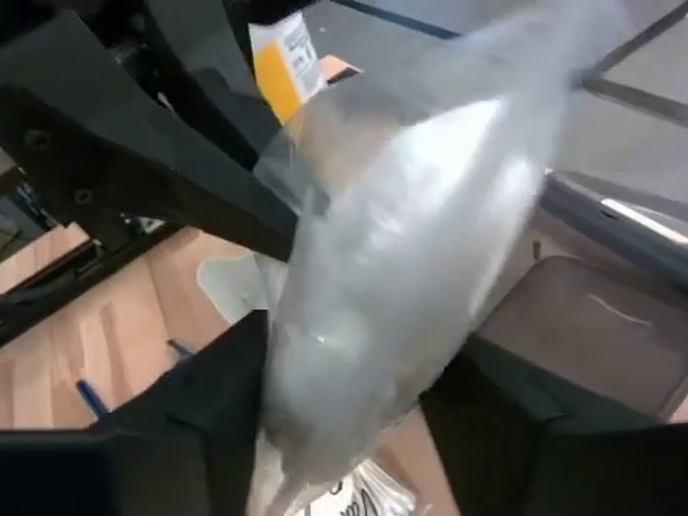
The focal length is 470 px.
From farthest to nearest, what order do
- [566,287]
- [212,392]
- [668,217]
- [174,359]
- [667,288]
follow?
[174,359]
[566,287]
[667,288]
[668,217]
[212,392]

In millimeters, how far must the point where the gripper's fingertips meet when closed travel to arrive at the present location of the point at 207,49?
78

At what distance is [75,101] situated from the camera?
97 millimetres

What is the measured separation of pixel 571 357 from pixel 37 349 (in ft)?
1.78

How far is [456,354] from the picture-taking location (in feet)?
0.28

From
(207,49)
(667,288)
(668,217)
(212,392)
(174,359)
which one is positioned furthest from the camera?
(174,359)

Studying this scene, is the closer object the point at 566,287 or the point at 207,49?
the point at 207,49

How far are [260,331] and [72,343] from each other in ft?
1.67

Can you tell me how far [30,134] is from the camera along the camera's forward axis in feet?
0.32

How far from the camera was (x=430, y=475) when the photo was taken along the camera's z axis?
0.31 metres

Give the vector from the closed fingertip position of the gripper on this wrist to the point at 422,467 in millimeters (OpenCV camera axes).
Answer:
(51, 123, 209)

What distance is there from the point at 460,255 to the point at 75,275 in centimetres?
58.8

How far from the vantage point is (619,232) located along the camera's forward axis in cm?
33.3

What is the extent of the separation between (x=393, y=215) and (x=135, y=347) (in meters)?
0.47

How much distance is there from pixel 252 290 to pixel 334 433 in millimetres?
359

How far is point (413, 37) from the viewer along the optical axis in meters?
2.50

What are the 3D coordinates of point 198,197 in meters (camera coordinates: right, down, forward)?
(-0.034, -0.014, 0.107)

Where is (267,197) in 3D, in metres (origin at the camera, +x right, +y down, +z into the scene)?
(-0.018, -0.014, 0.106)

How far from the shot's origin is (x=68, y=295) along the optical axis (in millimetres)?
547

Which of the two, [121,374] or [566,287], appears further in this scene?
[121,374]

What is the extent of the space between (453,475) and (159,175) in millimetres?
88

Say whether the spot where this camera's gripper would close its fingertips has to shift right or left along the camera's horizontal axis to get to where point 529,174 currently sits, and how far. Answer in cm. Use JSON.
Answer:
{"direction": "right", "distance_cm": 2.7}

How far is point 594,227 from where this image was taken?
1.138ft

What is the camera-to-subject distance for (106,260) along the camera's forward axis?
0.55m

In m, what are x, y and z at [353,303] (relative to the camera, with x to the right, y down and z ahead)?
(0.001, 0.007, 0.075)

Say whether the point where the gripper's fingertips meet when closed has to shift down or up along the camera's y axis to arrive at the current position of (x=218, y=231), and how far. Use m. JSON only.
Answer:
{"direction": "up", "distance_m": 0.025}

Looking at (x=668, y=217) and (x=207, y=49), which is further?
(x=668, y=217)
